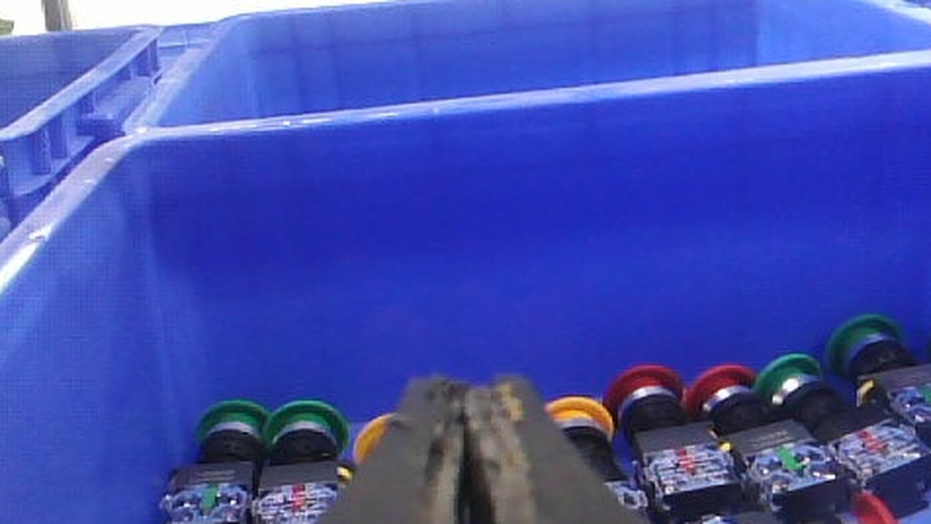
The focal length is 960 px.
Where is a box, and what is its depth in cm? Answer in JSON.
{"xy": [726, 22], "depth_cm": 74.9}
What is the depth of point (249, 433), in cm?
42.9
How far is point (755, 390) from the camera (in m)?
0.44
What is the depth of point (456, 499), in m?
0.10
